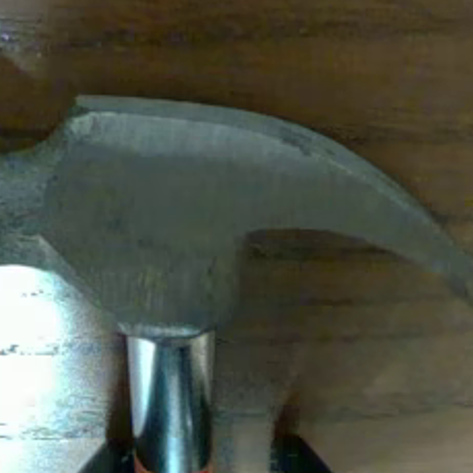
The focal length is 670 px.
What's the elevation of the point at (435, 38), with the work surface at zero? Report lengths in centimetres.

0.0 cm.

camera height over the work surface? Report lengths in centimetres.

7.0 cm.

